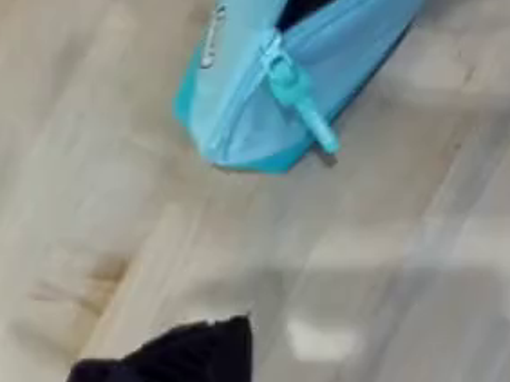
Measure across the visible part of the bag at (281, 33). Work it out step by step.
Actual size ≈ 9.2 cm
Edges: (221, 2), (368, 79)
Size in the image = √((368 - 221)² + (79 - 2)²) = 166 px
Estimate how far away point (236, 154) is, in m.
0.351
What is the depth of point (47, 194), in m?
0.405
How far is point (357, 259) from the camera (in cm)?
38.5
